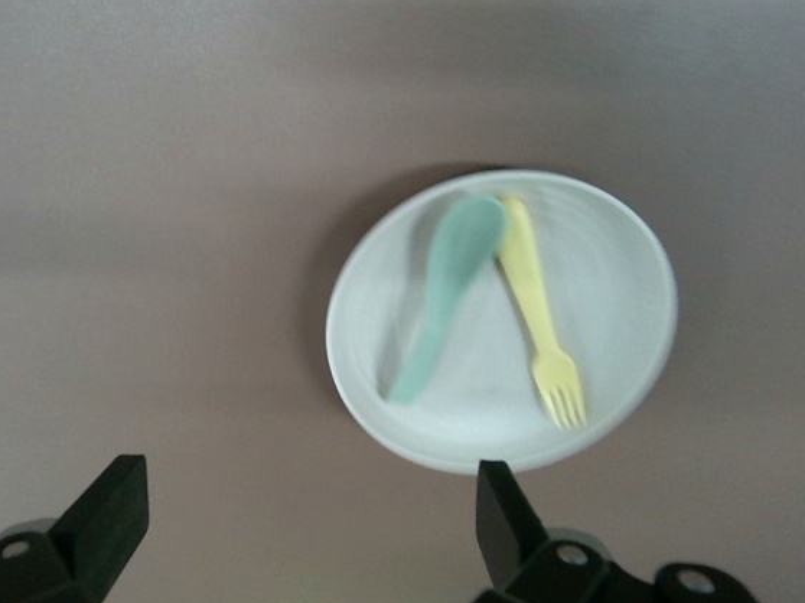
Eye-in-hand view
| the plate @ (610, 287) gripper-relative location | right 16.7 cm, up 4.3 cm, forward 17.2 cm |
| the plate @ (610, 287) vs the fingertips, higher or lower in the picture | higher |
